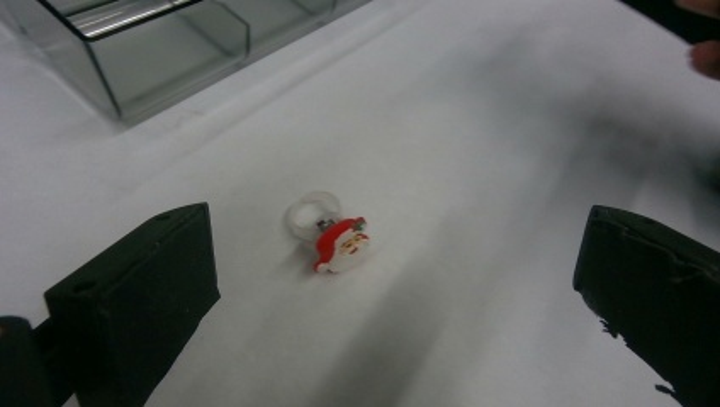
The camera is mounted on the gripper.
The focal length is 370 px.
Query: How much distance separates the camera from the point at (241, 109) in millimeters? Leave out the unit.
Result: 167
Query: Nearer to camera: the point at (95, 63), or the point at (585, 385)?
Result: point at (95, 63)
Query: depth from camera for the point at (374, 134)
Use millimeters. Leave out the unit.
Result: 177
